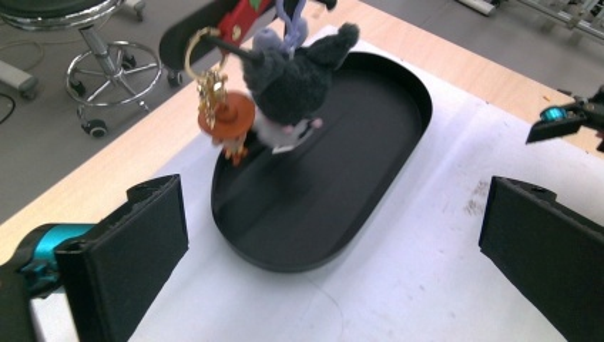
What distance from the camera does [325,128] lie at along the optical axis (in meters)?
0.363

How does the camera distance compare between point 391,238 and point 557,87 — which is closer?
point 391,238

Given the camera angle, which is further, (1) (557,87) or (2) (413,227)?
(1) (557,87)

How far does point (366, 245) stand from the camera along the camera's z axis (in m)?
0.297

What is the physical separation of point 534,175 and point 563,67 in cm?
156.3

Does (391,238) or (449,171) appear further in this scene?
(449,171)

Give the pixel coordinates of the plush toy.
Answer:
(295, 79)

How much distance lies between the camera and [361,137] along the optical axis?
0.362 meters

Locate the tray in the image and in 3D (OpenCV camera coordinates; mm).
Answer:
(321, 207), at (19, 36, 313)

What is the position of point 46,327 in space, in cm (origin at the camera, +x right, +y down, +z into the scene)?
(-20.4, 12.4, 24.5)

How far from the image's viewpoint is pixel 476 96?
0.437 metres

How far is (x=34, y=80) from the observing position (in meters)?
1.131

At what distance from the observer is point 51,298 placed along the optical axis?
0.840ft

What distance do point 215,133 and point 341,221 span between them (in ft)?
0.514

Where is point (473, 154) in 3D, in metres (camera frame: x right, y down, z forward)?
(0.201, -0.019, 0.361)

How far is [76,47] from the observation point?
4.284 feet

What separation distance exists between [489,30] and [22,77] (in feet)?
6.770

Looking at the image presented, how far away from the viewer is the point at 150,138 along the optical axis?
0.364 meters

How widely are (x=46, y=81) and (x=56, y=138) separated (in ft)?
0.987
